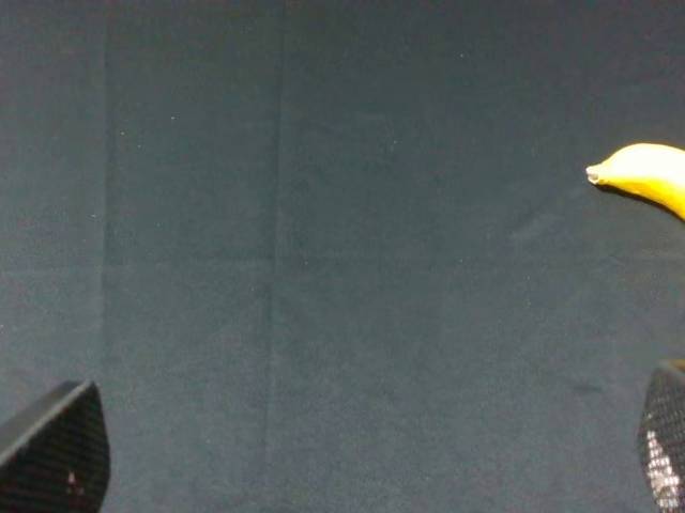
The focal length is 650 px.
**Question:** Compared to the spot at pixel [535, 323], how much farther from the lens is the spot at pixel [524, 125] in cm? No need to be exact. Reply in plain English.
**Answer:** Along the optical axis, the spot at pixel [524, 125] is offset behind the spot at pixel [535, 323] by 8 centimetres.

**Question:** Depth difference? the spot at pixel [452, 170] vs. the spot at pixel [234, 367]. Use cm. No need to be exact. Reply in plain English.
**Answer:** Compared with the spot at pixel [234, 367], the spot at pixel [452, 170] is farther from the lens by 8 centimetres.

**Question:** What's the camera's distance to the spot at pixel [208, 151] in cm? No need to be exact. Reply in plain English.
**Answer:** The range from the camera to the spot at pixel [208, 151] is 45 centimetres.

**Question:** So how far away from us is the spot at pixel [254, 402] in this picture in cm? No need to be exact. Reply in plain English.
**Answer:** Seen from the camera, the spot at pixel [254, 402] lies at a depth of 36 centimetres.

